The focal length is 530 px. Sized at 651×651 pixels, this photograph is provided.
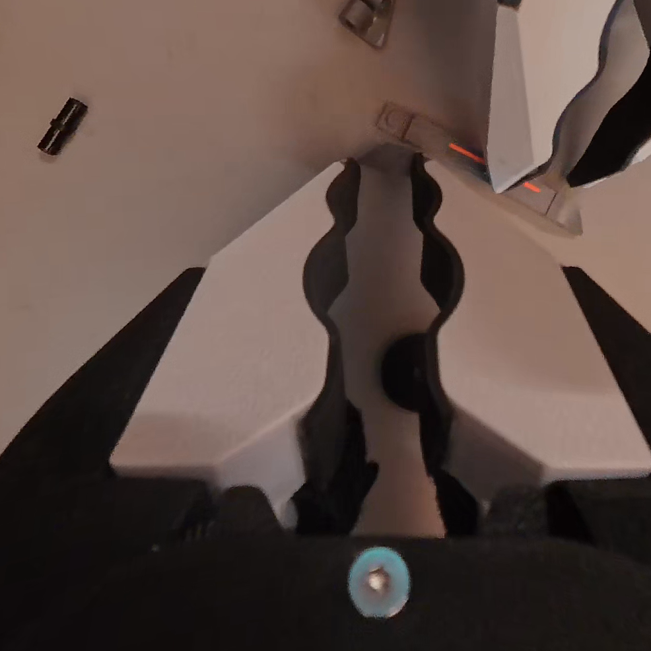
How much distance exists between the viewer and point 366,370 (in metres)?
0.17

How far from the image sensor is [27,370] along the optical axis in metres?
0.16

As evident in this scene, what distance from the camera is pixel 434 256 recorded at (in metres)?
0.10

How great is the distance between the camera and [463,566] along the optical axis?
5.5cm

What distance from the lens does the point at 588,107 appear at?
0.477ft

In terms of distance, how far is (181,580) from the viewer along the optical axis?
0.06 meters

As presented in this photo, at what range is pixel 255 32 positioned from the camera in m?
0.14

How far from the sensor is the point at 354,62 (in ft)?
0.47

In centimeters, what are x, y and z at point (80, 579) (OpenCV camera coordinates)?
(-2.3, 2.3, 6.3)

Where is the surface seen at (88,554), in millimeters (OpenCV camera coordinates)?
(-23, 22, 64)

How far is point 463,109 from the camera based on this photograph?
145mm

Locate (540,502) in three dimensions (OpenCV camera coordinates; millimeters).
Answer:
(24, 19, 62)
